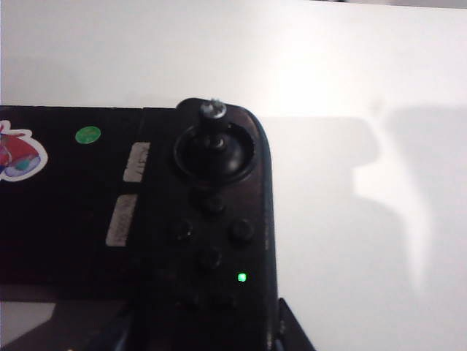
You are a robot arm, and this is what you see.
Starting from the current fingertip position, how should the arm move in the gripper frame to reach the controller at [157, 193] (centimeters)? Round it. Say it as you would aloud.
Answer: left by two centimetres, up by two centimetres and forward by three centimetres
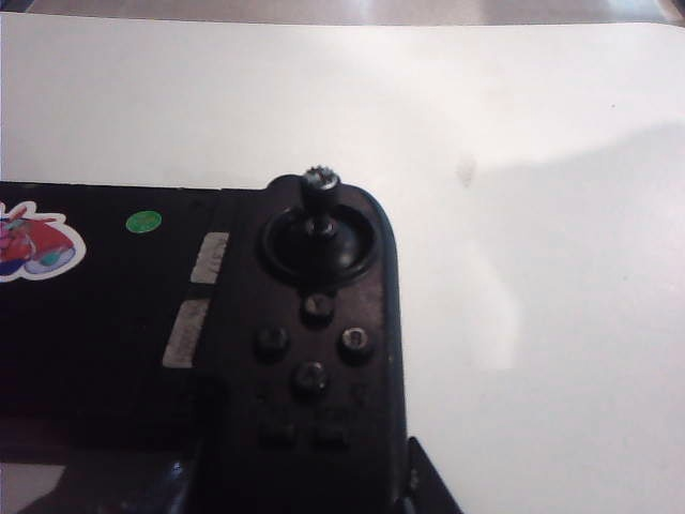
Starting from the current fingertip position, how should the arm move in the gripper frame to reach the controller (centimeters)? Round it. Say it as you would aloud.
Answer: left by two centimetres, up by one centimetre and forward by three centimetres
